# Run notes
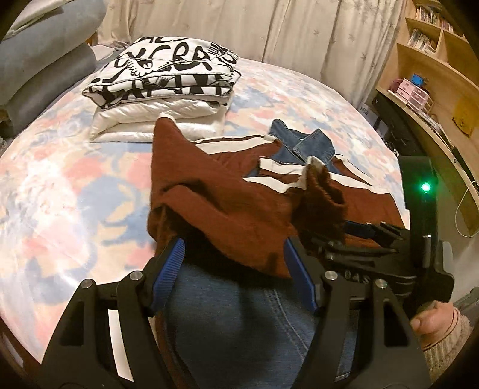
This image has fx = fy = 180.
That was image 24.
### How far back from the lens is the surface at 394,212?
36.5 centimeters

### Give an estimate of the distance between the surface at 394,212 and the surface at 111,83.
71.8 centimeters

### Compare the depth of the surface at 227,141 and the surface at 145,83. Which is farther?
the surface at 227,141

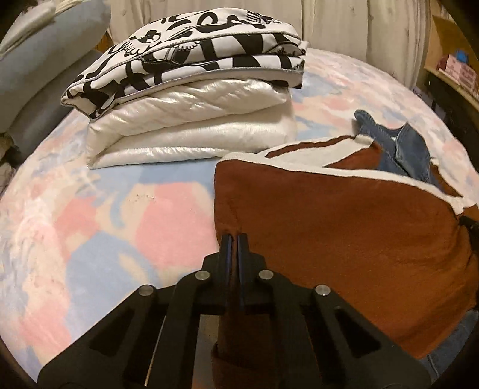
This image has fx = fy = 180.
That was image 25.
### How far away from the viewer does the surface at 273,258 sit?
11.7 centimeters

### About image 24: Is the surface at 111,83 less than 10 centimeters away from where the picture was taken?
no

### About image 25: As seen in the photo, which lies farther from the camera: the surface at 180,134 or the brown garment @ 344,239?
the surface at 180,134

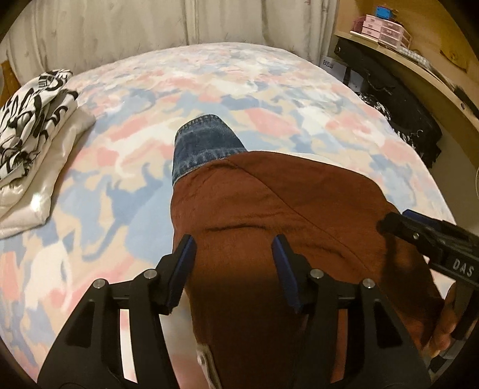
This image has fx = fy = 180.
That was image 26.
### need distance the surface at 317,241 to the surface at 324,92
55.5 centimeters

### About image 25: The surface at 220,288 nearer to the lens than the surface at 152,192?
yes

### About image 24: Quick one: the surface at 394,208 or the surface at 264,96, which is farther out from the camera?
the surface at 264,96

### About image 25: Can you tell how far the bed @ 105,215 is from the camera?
16.2 centimeters

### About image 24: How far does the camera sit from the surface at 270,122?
48.9 centimeters

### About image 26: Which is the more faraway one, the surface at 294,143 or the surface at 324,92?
the surface at 324,92

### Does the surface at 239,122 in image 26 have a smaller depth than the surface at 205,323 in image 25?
no

